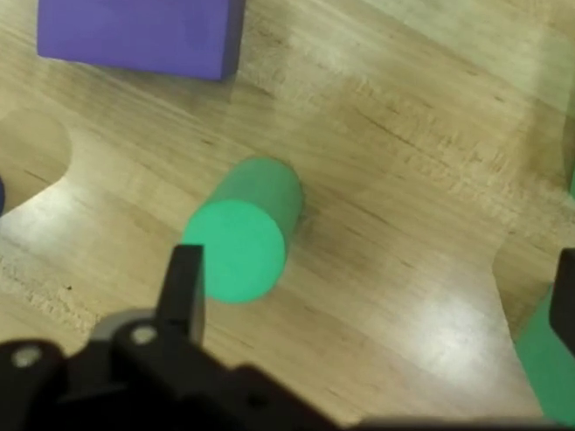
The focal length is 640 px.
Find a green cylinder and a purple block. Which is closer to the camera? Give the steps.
Green cylinder: at (245, 222), depth ≈ 22.2 cm
Purple block: at (124, 18), depth ≈ 24.5 cm
Depths: 22.2 < 24.5
Closer to the camera: green cylinder
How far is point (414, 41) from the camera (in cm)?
26.9
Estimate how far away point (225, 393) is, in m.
0.091
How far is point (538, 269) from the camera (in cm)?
29.0
